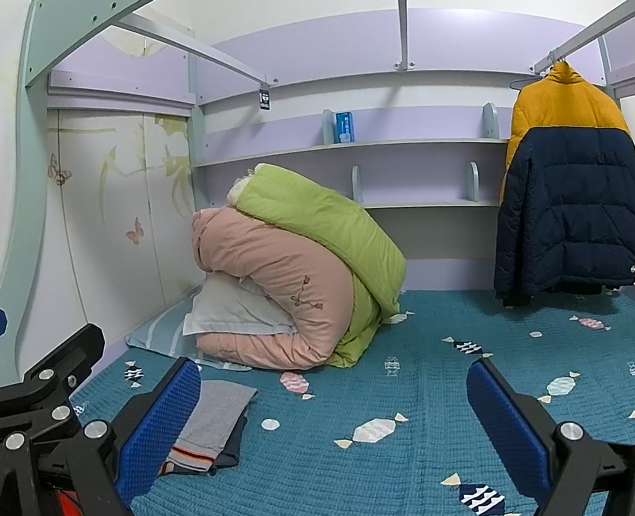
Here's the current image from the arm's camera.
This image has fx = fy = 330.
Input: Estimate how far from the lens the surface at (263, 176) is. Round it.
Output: It's 102 centimeters away.
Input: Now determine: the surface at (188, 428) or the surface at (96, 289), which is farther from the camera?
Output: the surface at (96, 289)
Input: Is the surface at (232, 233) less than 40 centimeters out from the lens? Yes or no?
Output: No.
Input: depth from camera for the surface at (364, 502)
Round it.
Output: 47 centimeters.
